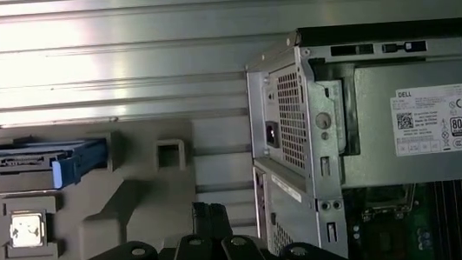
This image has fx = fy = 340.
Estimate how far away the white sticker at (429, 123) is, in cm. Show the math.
Physical span: about 4.3 cm
Endpoints: (426, 87), (432, 153)
Apparent span = sqrt((432 - 426)^2 + (153 - 87)^2) = 66 px
Distance = focal length * physical span / apparent span = 340 * 4.3 / 66 = 22.2 cm
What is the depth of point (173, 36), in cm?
37.8
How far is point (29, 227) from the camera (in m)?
0.343
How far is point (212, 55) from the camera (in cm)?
37.8
